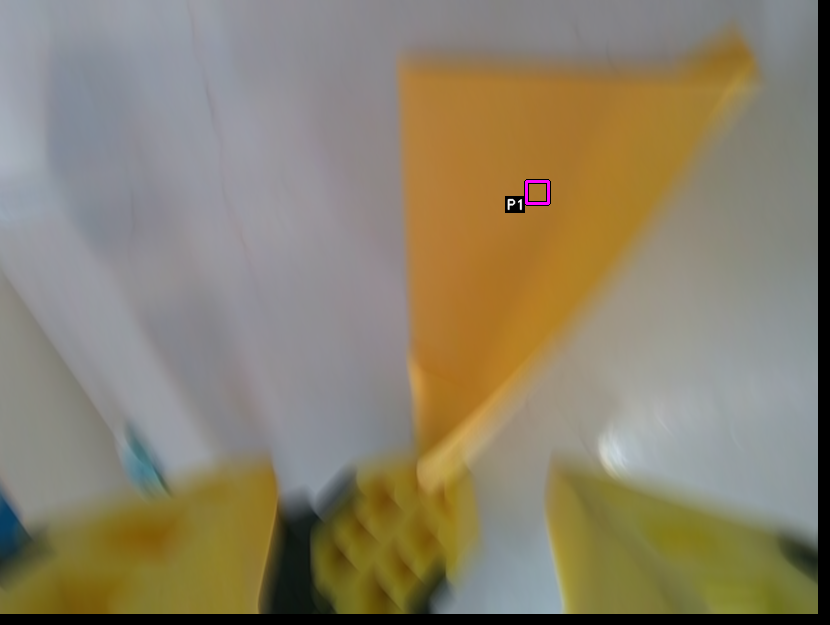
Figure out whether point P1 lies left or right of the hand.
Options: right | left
right
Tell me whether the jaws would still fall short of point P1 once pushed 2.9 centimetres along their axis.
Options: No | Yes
Yes
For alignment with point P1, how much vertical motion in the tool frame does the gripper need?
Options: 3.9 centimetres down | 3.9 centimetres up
3.9 centimetres up
